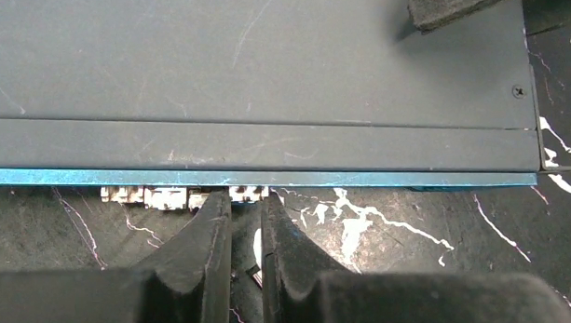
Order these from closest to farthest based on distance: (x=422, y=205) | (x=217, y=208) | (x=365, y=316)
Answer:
(x=365, y=316) < (x=217, y=208) < (x=422, y=205)

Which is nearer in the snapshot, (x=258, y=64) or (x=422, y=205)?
(x=258, y=64)

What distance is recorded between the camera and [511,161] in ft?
0.503

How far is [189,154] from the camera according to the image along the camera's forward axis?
0.130 m

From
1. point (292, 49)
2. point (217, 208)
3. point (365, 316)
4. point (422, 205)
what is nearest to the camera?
point (365, 316)

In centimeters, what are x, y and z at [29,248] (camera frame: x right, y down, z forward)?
(-10.3, 3.5, 15.3)

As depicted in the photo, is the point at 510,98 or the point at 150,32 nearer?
the point at 150,32

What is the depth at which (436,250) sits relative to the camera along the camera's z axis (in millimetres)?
189

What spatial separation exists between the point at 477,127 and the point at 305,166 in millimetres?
67

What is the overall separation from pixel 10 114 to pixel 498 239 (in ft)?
0.682

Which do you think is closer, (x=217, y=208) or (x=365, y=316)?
(x=365, y=316)

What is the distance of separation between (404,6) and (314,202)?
0.087 m

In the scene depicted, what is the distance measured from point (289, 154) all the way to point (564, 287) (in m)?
0.157

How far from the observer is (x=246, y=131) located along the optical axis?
135mm

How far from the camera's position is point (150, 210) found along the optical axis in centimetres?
16.5

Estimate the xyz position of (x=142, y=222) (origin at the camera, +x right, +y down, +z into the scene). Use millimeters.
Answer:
(-59, 25, 164)

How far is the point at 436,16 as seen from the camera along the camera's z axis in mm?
128

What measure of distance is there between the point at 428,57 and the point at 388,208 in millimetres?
69

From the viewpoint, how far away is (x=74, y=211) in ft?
0.520

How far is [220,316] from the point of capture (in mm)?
92

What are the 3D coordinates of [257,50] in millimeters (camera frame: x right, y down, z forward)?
(-10, -39, 140)

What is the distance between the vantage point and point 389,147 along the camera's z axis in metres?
0.144
